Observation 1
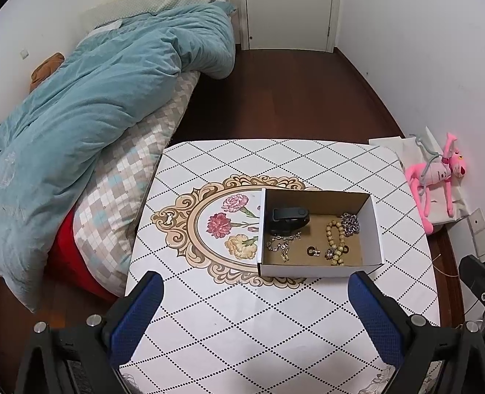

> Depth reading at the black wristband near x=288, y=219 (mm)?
335 millimetres
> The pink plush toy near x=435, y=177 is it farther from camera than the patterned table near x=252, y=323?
yes
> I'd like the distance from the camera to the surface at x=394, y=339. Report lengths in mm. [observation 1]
56 millimetres
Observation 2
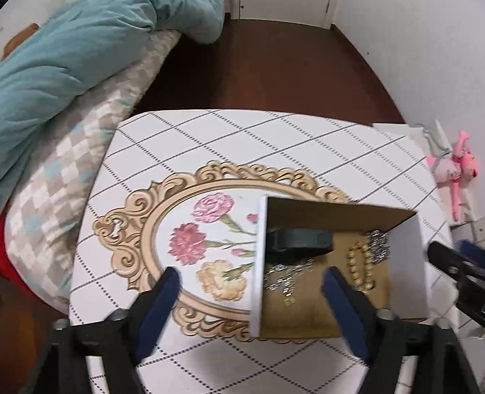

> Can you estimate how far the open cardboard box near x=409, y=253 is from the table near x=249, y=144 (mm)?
254 millimetres
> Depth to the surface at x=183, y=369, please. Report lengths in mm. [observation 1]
260 millimetres
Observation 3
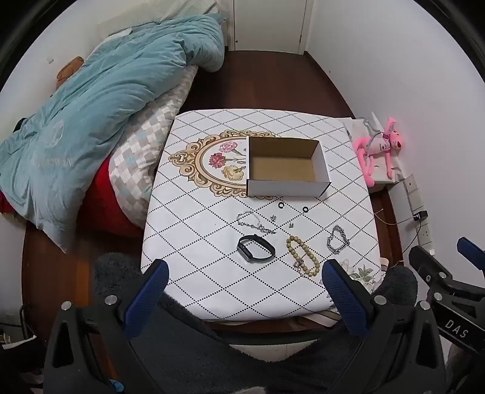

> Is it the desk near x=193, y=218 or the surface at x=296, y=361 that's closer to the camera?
the surface at x=296, y=361
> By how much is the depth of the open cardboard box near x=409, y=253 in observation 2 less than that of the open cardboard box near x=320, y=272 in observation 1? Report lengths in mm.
99 millimetres
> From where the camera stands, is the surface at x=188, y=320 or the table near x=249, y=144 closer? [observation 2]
the surface at x=188, y=320
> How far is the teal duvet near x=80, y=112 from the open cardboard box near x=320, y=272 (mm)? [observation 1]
550 millimetres
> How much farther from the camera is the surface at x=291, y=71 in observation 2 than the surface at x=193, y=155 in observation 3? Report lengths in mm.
691 millimetres
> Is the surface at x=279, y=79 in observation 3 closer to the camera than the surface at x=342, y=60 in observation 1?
yes
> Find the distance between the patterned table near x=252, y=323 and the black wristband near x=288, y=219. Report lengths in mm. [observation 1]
171 millimetres
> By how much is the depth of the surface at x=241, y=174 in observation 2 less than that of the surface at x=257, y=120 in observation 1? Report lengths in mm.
971 millimetres
